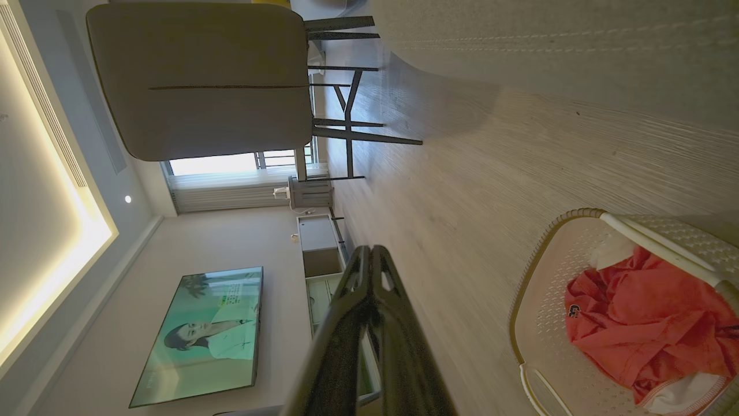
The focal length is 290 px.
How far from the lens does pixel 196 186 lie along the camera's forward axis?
143.25 inches

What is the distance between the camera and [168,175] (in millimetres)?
3604

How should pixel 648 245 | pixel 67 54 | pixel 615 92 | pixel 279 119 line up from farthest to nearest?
pixel 67 54 → pixel 279 119 → pixel 648 245 → pixel 615 92

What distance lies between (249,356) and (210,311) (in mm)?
617

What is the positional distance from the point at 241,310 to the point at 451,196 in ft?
7.077

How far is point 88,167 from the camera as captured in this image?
254.0 cm

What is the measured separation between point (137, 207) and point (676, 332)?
4.344 metres

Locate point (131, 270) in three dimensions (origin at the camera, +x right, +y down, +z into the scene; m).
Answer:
(-2.408, 0.657, 2.827)

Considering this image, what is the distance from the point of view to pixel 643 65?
142mm

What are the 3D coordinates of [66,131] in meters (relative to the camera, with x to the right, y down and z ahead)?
(-2.567, -0.634, 2.299)

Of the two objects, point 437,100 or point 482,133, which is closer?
point 482,133

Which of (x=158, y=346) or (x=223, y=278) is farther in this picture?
(x=223, y=278)

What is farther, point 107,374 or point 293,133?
point 107,374

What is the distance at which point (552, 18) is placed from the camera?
165mm

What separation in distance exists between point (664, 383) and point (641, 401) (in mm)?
50

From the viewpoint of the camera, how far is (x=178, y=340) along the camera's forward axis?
6.843 feet

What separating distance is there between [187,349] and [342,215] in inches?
72.51

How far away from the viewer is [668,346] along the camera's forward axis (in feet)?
0.993

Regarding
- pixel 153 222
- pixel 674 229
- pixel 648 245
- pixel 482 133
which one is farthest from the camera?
pixel 153 222

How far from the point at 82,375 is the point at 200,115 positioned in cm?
237.3

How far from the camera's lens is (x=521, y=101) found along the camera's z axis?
1.940 feet

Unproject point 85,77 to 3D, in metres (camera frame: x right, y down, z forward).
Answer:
(-2.734, -1.248, 2.620)

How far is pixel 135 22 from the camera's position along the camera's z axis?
67.8 centimetres
